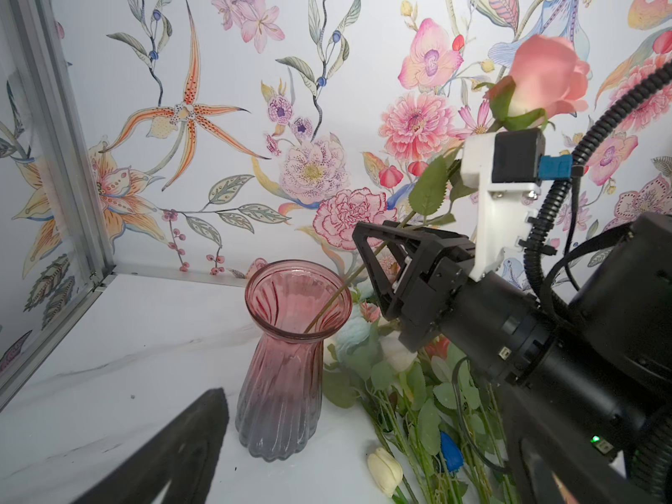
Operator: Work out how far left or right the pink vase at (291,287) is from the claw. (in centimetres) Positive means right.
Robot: -7.6
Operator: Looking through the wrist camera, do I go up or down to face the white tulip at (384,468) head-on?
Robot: down
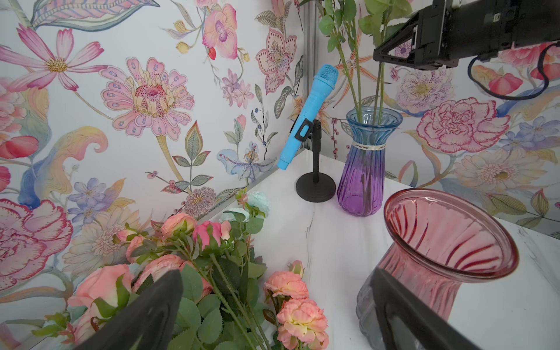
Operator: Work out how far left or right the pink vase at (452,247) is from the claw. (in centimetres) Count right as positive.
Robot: +18.2
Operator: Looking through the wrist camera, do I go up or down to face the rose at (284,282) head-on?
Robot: down
